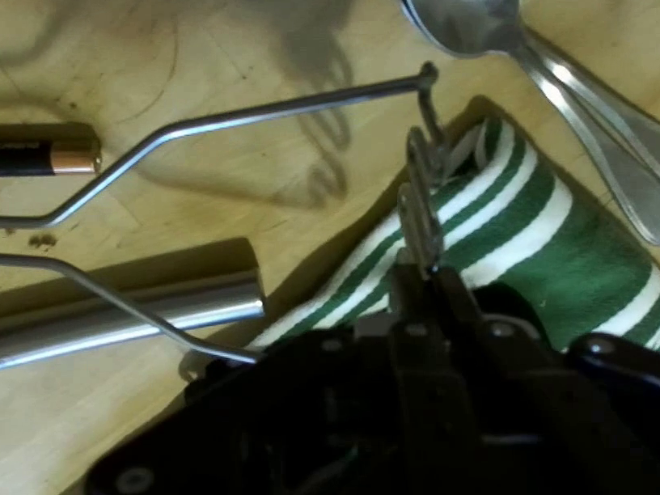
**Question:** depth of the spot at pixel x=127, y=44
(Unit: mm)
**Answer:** 227 mm

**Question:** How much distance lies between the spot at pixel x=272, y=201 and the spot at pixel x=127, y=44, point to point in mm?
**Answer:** 85 mm

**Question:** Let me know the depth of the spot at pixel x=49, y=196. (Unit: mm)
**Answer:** 242 mm

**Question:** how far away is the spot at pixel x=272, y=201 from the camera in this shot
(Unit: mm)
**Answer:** 257 mm

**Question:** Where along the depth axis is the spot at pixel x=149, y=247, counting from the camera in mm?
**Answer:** 257 mm

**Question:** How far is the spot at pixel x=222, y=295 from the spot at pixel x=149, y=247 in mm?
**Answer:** 40 mm

